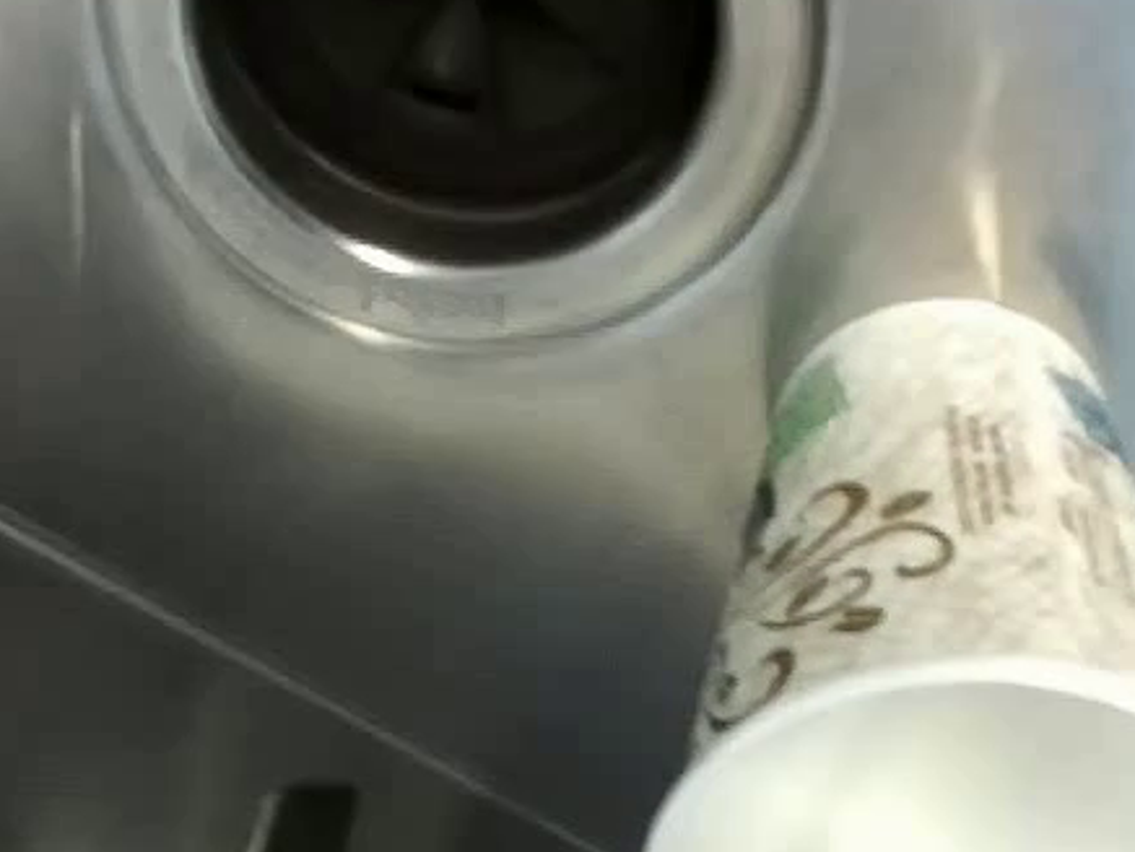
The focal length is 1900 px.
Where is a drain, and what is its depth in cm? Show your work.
Location: (461, 1)
Endpoints: (188, 9), (720, 9)
Size in the image = 720 - 188 = 532 px
Actual size ≈ 8.9 cm
Depth = focal length * actual size / size in the image = 1900 * 8.9 / 532 = 31.8 cm
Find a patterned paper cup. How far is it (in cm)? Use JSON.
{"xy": [949, 575], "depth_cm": 25.7}
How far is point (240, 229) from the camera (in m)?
0.341
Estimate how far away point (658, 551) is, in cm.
38.0
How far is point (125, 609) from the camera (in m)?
0.395
